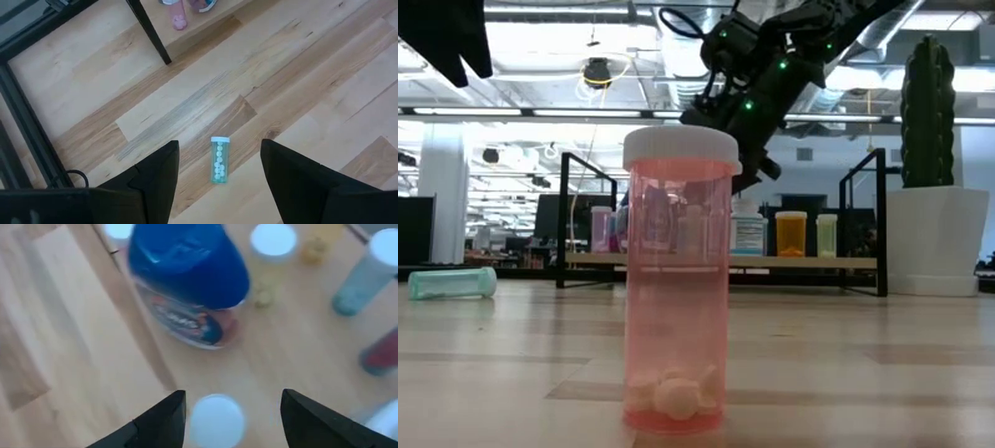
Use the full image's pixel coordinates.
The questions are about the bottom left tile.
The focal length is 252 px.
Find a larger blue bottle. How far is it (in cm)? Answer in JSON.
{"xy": [189, 271], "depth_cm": 11.1}
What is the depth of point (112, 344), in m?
0.250
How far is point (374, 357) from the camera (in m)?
0.169
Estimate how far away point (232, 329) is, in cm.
16.1
